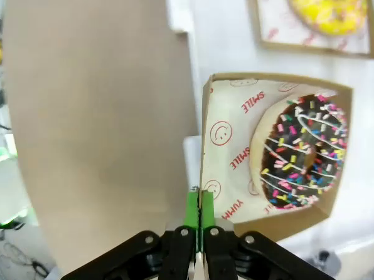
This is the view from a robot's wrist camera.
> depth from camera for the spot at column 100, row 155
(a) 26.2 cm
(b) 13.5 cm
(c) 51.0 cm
a
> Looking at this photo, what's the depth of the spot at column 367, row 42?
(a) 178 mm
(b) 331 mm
a
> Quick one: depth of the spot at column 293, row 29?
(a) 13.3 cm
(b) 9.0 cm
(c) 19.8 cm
c
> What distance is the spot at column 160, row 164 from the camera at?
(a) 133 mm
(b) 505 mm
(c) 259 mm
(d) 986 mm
c
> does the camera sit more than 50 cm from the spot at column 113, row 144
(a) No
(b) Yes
a
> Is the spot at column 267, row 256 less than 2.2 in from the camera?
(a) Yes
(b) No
b
